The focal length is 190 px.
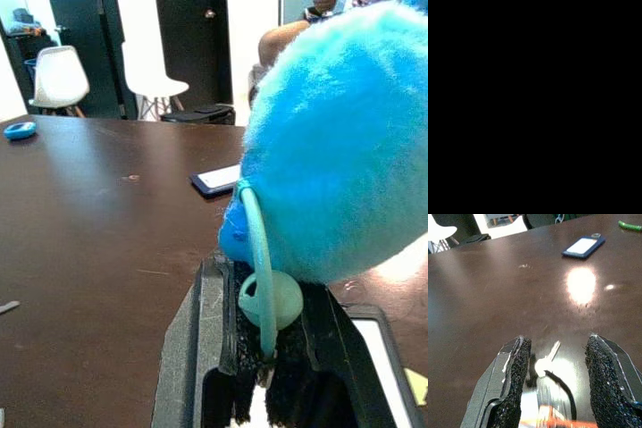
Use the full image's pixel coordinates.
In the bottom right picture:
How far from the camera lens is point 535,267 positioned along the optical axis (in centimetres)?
40.3

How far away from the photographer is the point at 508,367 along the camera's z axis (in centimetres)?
7.8

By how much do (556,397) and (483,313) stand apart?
199mm

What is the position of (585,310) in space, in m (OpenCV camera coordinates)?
(0.072, -0.015, 0.264)

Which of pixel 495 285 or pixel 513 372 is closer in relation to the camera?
pixel 513 372

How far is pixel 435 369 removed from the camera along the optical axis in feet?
0.813

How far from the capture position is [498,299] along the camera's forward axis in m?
0.342

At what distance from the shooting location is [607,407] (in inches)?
2.94

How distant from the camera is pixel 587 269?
346mm

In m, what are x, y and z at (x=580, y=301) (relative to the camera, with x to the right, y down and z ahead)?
(0.070, -0.030, 0.283)

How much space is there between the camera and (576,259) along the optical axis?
0.390 metres

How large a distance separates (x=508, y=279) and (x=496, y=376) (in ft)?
1.114

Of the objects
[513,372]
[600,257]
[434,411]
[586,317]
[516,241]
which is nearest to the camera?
[513,372]

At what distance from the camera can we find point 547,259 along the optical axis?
41.9 centimetres

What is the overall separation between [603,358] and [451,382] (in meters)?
0.203

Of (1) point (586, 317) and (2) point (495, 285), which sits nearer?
(1) point (586, 317)

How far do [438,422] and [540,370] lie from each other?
0.119 metres
